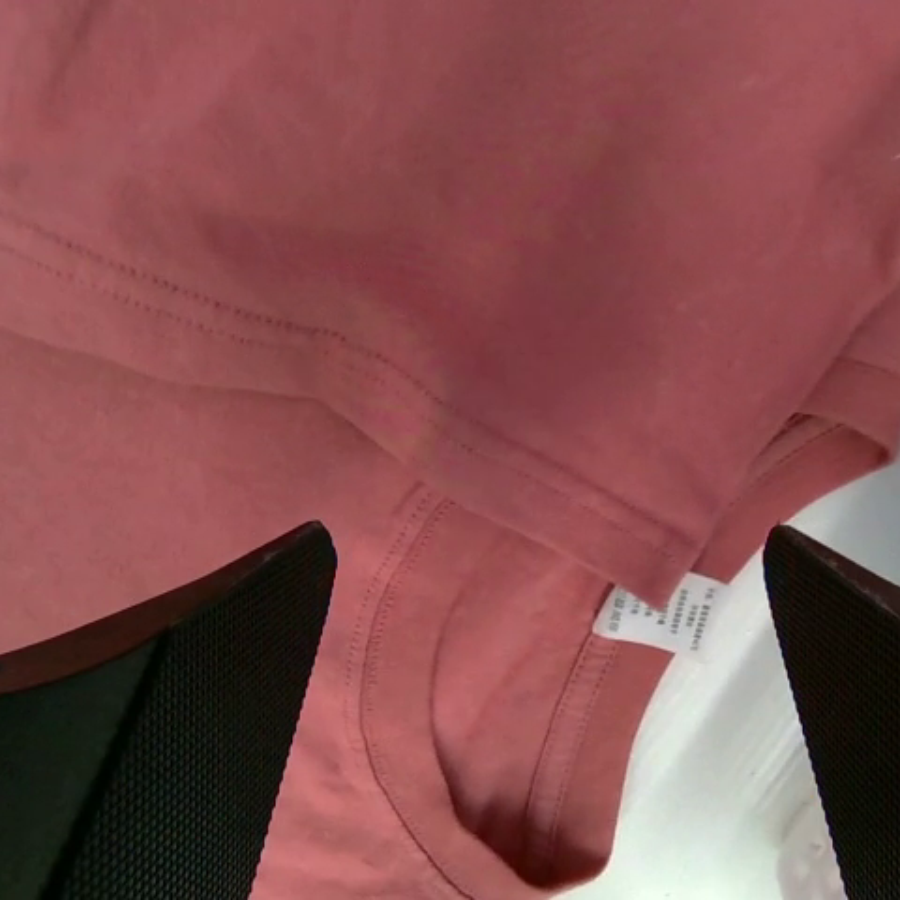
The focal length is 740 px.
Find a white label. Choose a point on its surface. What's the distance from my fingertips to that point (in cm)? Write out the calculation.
Where the fingertips would meet: pixel (544, 538), depth ≈ 14.9 cm
White label: pixel (662, 615), depth ≈ 21.7 cm
Forward = object depth - fingertip depth = 21.7 - 14.9 = 6.8 cm
Right of the fingertips ≈ 3.4 cm
Down from the fingertips ≈ 3.1 cm
Distance = √(forward² + right² + down²) = √(6.8² + 3.4² + 3.1²) = 8.2 cm
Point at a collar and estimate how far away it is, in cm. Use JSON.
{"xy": [572, 741], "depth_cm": 23.3}
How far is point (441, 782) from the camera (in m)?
0.223
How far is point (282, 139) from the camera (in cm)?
15.6
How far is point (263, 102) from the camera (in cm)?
15.3
